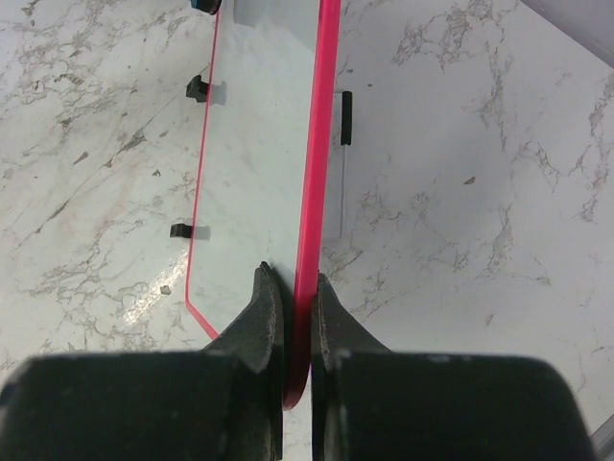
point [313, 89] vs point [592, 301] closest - Point [313, 89].
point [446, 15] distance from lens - 39 cm.
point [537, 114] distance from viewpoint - 36 cm.
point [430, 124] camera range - 37 cm.
